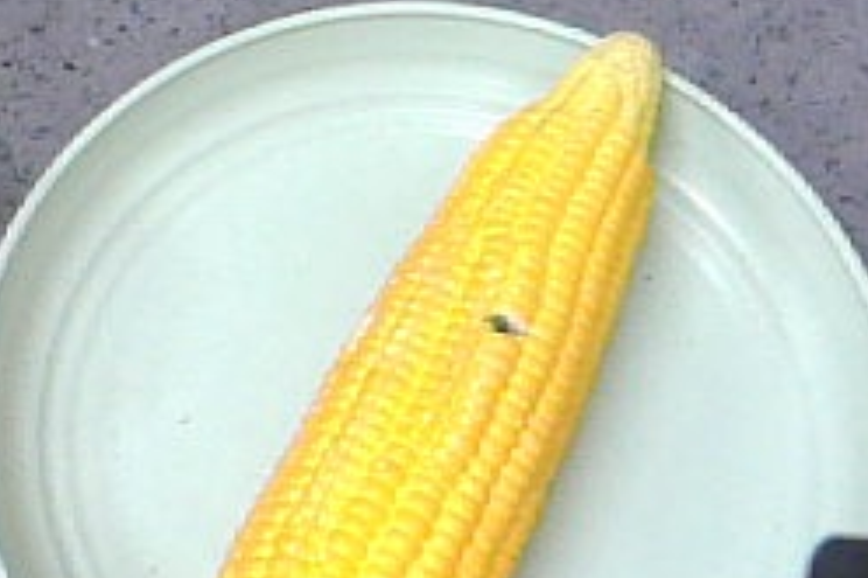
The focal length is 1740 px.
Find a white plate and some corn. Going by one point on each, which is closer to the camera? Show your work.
White plate: at (208, 243), depth ≈ 39.5 cm
Corn: at (369, 562), depth ≈ 31.7 cm
Compare the depths: 31.7 < 39.5
Closer to the camera: corn
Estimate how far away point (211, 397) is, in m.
0.38
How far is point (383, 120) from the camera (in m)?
0.41
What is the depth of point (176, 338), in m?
0.39
